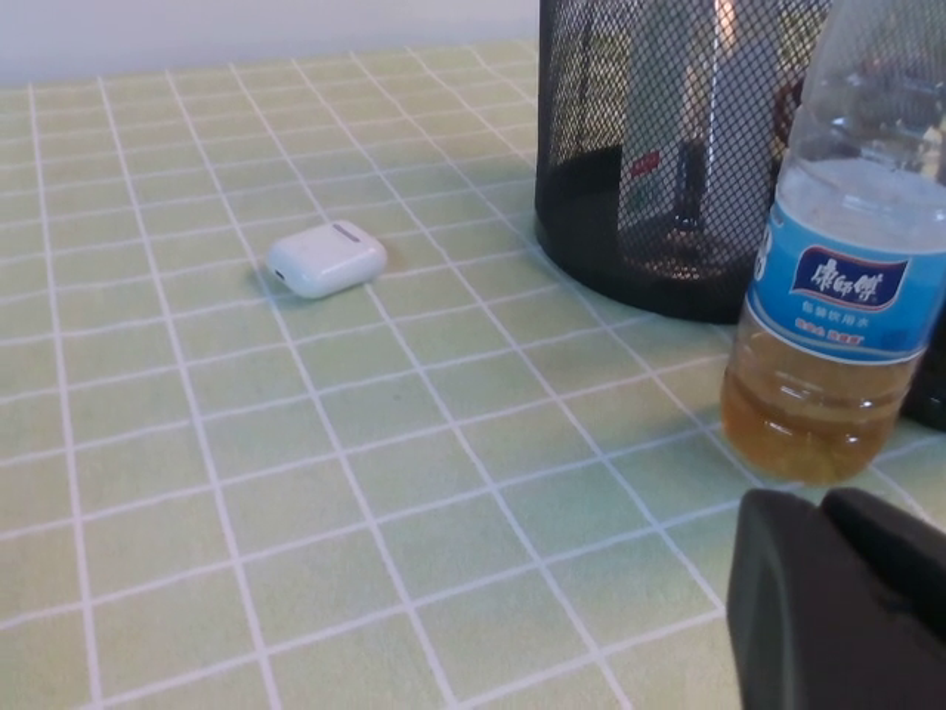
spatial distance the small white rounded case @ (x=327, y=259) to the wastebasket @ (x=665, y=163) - 6.6 in
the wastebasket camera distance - 16.3 in
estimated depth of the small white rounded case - 17.2 in
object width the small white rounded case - 2.1 in
